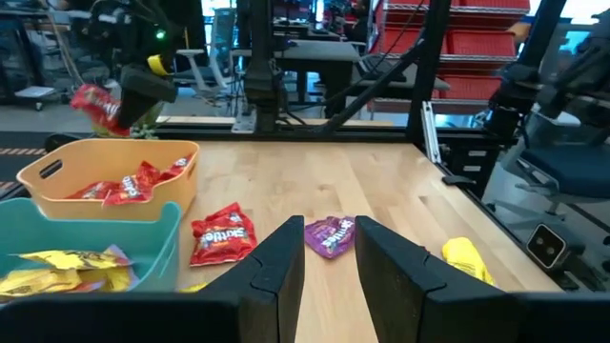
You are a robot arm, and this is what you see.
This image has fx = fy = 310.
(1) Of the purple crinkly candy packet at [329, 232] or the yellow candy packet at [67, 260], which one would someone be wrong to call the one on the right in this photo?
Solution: the yellow candy packet
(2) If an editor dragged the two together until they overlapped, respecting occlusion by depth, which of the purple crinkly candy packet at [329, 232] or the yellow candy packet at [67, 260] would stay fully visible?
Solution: the yellow candy packet
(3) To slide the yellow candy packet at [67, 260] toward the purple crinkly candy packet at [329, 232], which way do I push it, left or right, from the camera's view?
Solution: right
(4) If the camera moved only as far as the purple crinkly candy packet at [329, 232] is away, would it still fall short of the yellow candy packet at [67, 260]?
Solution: no
